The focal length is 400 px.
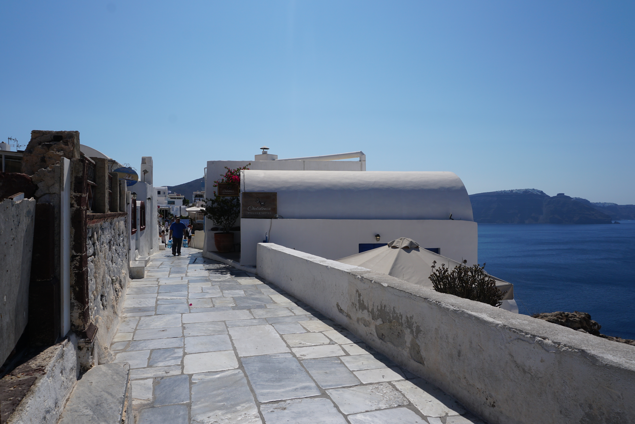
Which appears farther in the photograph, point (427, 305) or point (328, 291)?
point (328, 291)

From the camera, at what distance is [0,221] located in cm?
189

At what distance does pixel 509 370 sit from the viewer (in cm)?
260

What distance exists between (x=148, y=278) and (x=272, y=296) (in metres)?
3.64

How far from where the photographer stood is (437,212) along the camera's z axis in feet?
41.9

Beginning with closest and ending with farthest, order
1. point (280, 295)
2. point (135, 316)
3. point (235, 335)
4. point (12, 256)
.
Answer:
point (12, 256), point (235, 335), point (135, 316), point (280, 295)

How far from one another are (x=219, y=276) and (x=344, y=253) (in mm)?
4102

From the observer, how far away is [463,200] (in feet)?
42.7

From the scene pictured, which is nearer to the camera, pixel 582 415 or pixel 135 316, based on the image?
pixel 582 415

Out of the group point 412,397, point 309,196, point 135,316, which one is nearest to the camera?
point 412,397

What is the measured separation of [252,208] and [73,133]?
337 inches

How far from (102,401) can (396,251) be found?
582 centimetres

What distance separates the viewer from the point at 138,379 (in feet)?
11.7

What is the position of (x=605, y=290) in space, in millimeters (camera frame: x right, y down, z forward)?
(33367, 9057, 46031)

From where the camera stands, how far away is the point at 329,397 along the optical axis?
10.5 ft

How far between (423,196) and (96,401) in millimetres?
11561

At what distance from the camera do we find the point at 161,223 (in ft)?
115

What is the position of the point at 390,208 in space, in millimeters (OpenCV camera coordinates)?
(2307, -105, 12555)

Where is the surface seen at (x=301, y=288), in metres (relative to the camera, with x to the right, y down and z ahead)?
(-0.28, 1.31, 6.79)

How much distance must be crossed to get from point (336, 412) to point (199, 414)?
1015mm

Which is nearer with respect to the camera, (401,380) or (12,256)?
(12,256)

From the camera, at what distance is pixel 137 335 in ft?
16.0

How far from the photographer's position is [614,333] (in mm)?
31078
